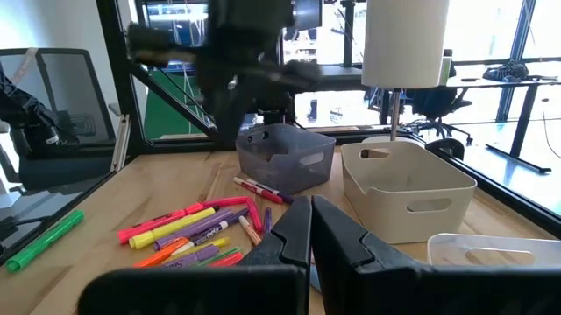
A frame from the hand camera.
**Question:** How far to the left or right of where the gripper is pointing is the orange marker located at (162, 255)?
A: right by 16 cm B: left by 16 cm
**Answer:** B

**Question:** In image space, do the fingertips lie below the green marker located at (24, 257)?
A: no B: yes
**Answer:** A

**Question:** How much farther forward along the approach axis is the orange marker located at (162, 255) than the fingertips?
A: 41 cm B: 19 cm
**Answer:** B

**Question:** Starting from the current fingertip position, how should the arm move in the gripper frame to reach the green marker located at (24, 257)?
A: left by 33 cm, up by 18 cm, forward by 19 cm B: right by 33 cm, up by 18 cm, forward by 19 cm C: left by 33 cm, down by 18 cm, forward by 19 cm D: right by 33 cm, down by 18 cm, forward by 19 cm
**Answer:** C

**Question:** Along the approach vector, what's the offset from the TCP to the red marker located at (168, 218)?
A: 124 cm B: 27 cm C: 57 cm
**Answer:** B

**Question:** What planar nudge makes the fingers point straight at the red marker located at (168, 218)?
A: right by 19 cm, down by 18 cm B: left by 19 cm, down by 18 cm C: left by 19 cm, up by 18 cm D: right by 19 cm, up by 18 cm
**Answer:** B

